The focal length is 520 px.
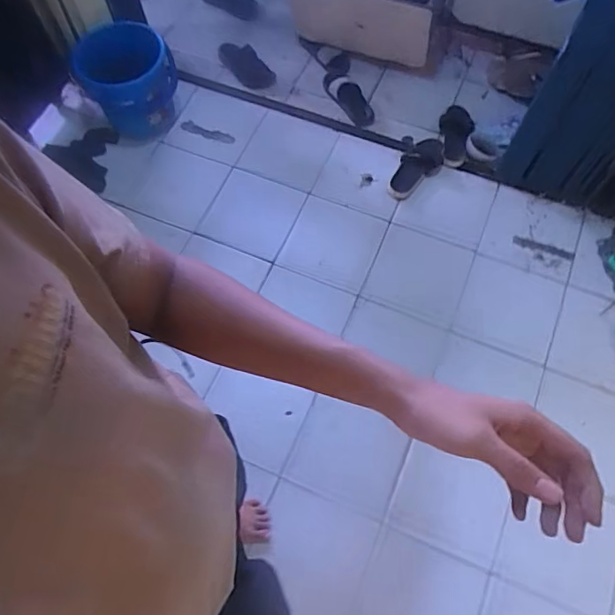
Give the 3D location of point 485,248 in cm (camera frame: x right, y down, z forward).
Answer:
(58.4, -19.3, 170.6)

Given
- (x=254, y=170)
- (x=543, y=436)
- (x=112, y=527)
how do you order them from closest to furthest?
(x=112, y=527), (x=543, y=436), (x=254, y=170)

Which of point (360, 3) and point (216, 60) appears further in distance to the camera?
point (216, 60)

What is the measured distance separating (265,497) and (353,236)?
86.0cm

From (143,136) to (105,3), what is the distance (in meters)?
0.40

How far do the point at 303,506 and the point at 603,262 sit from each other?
3.900ft

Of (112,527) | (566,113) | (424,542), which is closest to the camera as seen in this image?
(112,527)

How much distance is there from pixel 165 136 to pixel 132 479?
162.6 cm

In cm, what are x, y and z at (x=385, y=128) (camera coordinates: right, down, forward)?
(27.2, -62.2, 180.9)

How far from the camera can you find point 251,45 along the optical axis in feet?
6.31

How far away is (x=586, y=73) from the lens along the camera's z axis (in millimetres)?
1473

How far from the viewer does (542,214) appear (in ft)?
5.66

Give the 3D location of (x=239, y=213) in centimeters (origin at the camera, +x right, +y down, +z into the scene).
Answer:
(-23.7, -33.0, 182.4)

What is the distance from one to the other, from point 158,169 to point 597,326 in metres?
1.53

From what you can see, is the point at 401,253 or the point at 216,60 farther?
the point at 216,60

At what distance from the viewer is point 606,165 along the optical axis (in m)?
1.62

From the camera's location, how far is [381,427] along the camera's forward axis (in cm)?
141.4

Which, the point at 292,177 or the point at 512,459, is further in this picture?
the point at 292,177

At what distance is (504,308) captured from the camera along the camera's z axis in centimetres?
163.2

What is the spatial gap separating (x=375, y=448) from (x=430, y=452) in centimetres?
14.5

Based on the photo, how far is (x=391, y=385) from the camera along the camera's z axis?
1.259 feet

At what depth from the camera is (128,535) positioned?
0.34m

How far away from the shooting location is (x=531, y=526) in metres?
1.36
